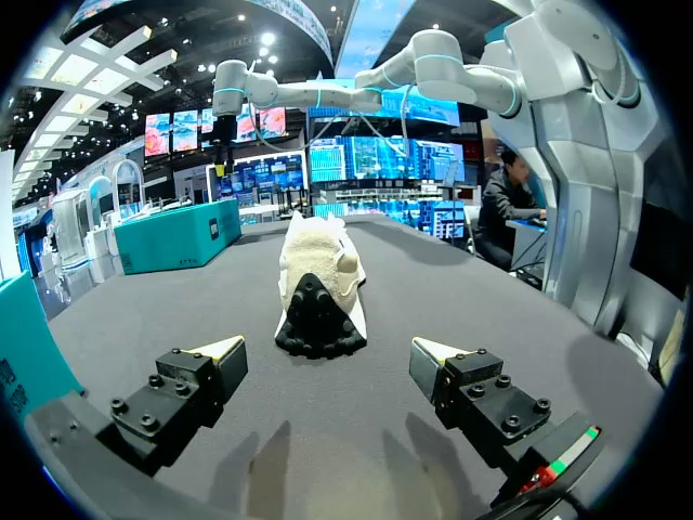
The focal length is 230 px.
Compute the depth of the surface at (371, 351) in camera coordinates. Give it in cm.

20.5 cm.

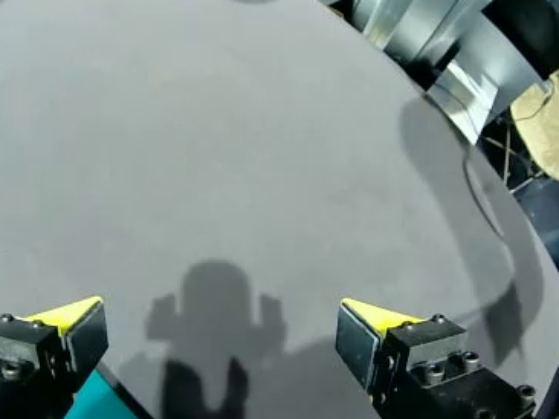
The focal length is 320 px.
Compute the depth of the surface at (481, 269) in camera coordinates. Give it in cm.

41.4 cm.

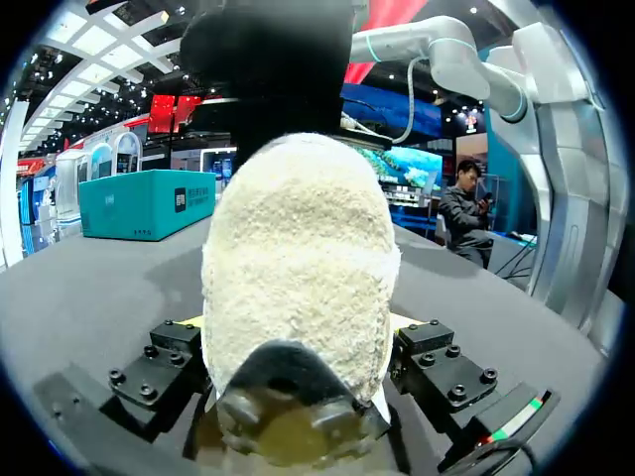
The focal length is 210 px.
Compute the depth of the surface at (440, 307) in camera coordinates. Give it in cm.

18.1 cm.

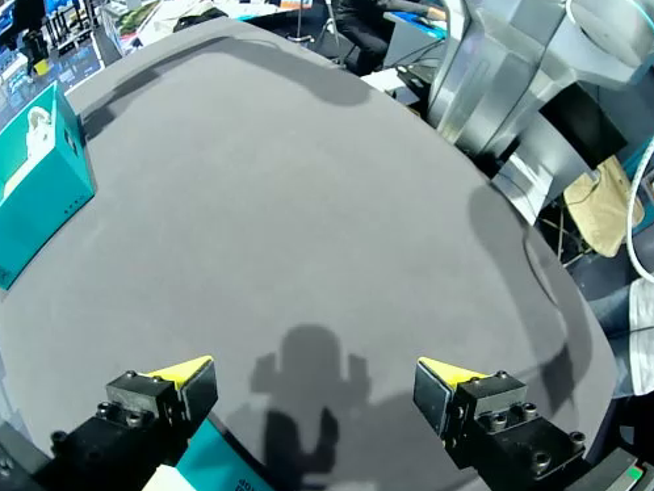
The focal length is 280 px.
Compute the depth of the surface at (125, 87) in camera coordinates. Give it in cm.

50.0 cm.

